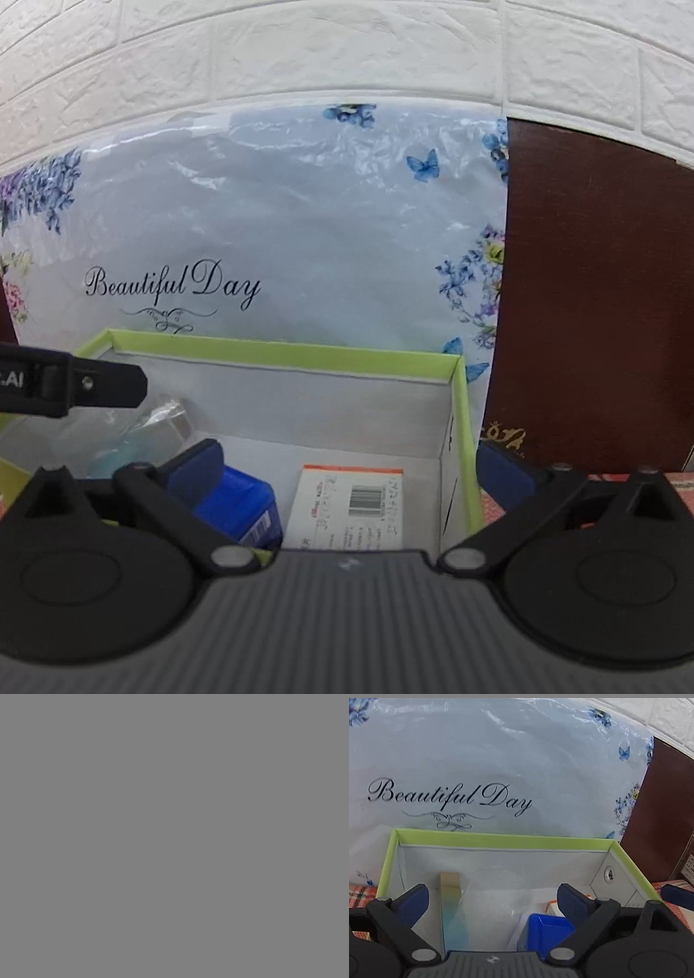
Seen from the camera, the slim teal-to-beige box near column 451, row 909 lies at a depth of 21.6 cm.
The blue box near column 548, row 931 has a depth from the camera of 19.8 cm.
Relative to the camera, the surface at column 354, row 723 sits at a depth of 15.4 cm.
The depth of the surface at column 479, row 927 is 25.0 cm.
Seen from the camera, the surface at column 594, row 702 lies at a depth of 22.7 cm.
